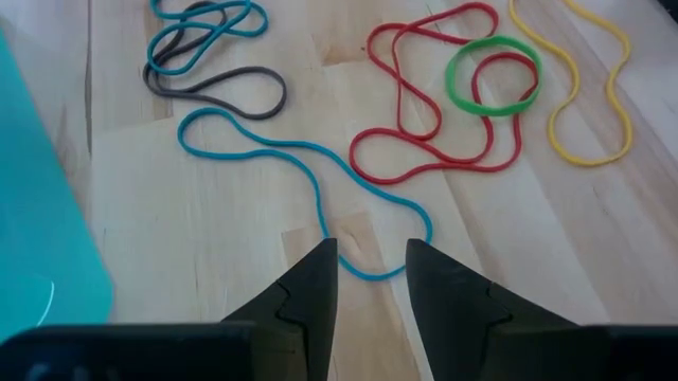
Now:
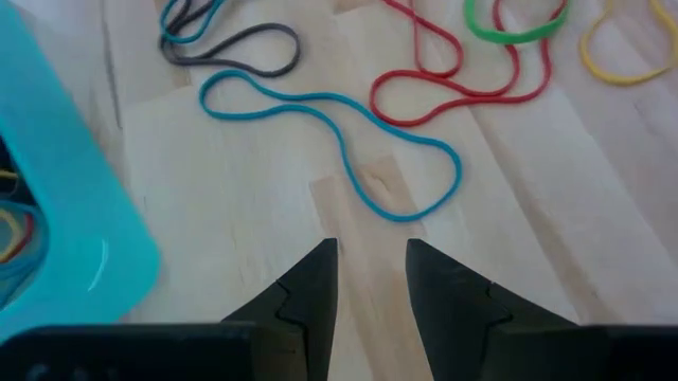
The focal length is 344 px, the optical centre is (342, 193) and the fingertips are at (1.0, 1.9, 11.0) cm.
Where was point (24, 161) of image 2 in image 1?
out of view
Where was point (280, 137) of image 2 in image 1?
[257, 181]
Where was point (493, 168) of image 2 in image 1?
[462, 234]
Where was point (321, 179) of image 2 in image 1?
[294, 230]
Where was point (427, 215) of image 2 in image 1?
[395, 276]
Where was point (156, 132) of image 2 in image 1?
[127, 163]
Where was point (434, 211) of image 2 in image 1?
[402, 272]
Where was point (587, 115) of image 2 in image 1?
[551, 192]
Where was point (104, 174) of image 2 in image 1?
[63, 199]
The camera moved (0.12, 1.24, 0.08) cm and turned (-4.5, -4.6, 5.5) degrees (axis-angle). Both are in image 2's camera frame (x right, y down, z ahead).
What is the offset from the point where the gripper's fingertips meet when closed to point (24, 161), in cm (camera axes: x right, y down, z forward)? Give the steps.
Same point in image 1: out of view, so can't triangulate
Depth by eye: about 10.8 cm
Right of the camera = (x - centre x) * depth / focal length = (24 - 342) * 10.8 / 344 = -10.0 cm
Down from the camera = (y - centre y) * depth / focal length = (161 - 193) * 10.8 / 344 = -1.0 cm
Offset = (right, down, depth) - fingertips = (-10.0, -1.0, 10.8) - (1.0, 1.9, 11.0) = (-11.0, -2.9, -0.2) cm
Between the fingers? no
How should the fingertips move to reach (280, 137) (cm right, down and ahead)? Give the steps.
Same point in image 1: (257, 181)
Lens distortion: small
Without the rotation = (257, 181) rotated by (4.5, 4.6, -5.5) degrees = (283, 161)
Shift in y = 161 - 137 = 24 px
Pixels from centre = 161 - 193 = -32 px
Depth = (focal length * move down - pixels from centre * move ahead) / shift = (344 * 1.24 - (-32) * 0.08) / 24 = (426.56 - (-2.56)) / 24 = 429.12 / 24 = 17.9 cm
Right of the camera = (x - centre x) * depth / focal length = (280 - 342) * 17.9 / 344 = -3.2 cm
Down from the camera = (y - centre y) * depth / focal length = (137 - 193) * 17.9 / 344 = -2.9 cm
Offset = (right, down, depth) - fingertips = (-3.2, -2.9, 17.9) - (1.0, 1.9, 11.0) = (-4.2, -4.8, 6.9) cm
Between the fingers? no
